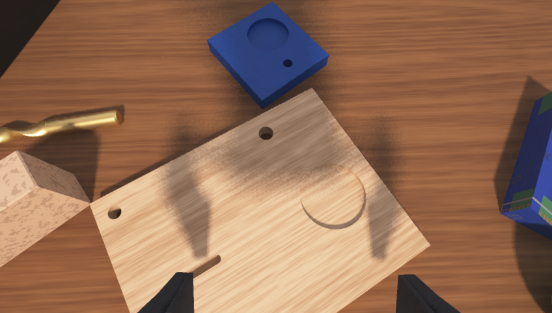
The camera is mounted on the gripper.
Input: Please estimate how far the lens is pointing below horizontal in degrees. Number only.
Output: 70
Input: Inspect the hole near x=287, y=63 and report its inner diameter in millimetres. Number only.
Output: 7
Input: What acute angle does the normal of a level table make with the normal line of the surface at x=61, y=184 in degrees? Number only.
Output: 90
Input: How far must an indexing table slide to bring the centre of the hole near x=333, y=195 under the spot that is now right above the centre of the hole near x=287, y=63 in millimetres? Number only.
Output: 104
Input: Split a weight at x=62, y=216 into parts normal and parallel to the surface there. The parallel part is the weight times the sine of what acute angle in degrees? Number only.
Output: 90
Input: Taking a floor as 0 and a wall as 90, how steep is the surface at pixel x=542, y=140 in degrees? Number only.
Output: 90
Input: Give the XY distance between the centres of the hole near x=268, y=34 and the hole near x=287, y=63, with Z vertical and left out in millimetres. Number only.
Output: 32
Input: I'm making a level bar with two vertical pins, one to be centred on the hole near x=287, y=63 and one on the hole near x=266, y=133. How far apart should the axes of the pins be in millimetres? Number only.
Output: 59
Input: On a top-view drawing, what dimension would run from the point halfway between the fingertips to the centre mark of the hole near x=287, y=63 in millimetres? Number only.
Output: 154
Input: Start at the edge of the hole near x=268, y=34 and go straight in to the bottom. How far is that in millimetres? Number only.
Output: 4
